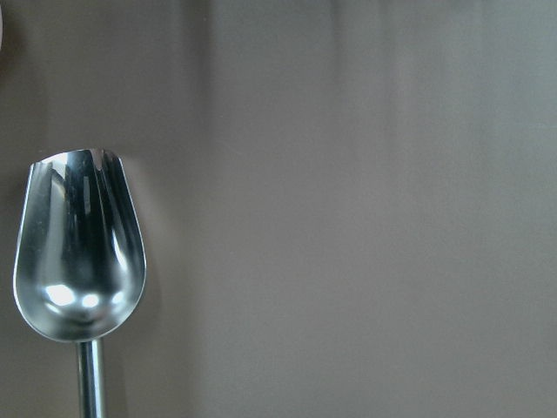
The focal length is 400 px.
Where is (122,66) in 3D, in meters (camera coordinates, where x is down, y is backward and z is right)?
(-0.116, -0.330, -0.129)

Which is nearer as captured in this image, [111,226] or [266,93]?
[111,226]

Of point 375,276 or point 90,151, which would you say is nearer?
point 90,151

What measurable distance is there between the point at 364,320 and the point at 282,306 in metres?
0.072

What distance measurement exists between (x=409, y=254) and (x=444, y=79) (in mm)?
152

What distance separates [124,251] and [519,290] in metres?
0.335

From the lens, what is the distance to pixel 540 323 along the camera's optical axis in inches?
14.00

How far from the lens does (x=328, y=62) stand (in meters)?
0.338

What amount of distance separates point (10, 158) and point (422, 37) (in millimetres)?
358

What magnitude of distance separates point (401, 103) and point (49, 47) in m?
0.295

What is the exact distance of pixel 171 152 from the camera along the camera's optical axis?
33.5cm

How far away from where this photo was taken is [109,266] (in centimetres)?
31.1

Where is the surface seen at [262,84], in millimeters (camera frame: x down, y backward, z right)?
(-103, -336, -14)

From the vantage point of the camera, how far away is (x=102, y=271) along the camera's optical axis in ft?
1.019

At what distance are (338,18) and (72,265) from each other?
0.957 feet

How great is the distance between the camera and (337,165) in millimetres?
342

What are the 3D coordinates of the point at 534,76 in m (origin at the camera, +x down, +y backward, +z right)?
(-0.113, -0.346, 0.220)

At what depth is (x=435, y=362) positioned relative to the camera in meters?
0.353

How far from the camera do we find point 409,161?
0.344 metres

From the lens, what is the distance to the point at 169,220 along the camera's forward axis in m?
0.338
